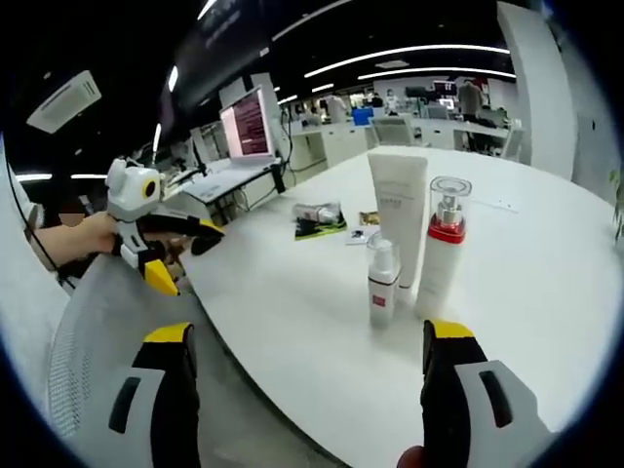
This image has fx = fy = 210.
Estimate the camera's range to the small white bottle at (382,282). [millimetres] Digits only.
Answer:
187
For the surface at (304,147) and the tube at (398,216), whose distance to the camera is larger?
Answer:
surface at (304,147)
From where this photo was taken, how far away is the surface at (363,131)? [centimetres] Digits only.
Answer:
232.3
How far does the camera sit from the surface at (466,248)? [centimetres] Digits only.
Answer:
28.9
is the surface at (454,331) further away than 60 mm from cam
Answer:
yep
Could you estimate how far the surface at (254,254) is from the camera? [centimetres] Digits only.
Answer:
43.8
